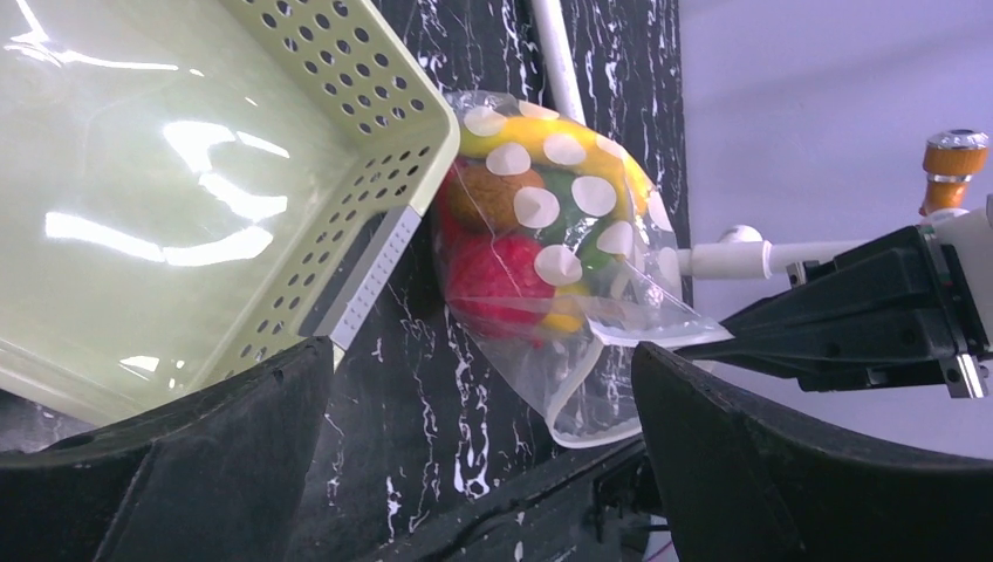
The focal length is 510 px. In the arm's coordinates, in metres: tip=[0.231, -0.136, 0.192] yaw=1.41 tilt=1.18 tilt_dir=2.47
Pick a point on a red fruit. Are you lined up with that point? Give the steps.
Red fruit: at (491, 266)
Going straight down, the gripper lands at: (223, 333)
Error right in the picture ≈ 0.126 m
Error up in the picture ≈ 0.041 m
Picture right, in the arm's axes = (cos(yaw), sin(yaw)) = (cos(1.41), sin(1.41)) = (0.160, 0.987)
Picture up, in the arm's axes = (-sin(yaw), cos(yaw)) = (-0.987, 0.160)
Move = error right * picture right + error up * picture up = 0.126 * (0.160, 0.987) + 0.041 * (-0.987, 0.160) = (-0.020, 0.131) m
New position = tip + move = (0.231, -0.136) + (-0.020, 0.131) = (0.211, -0.005) m
Length of the move = sqrt((-0.020)^2 + 0.131^2) = 0.133 m
Lined up (within 0.02 m)? 0.133 >= 0.02, so no
